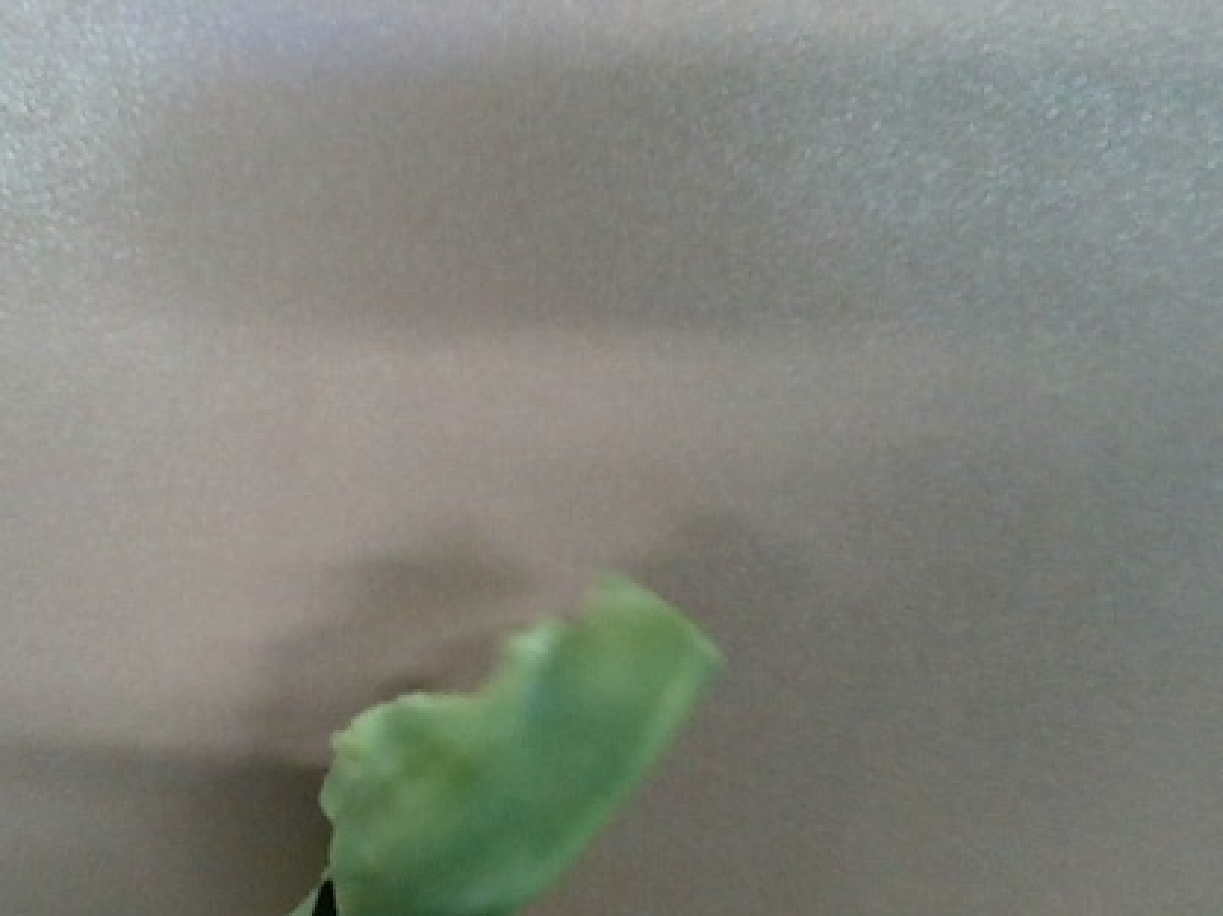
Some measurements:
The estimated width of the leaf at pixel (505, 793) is 2.6 centimeters.
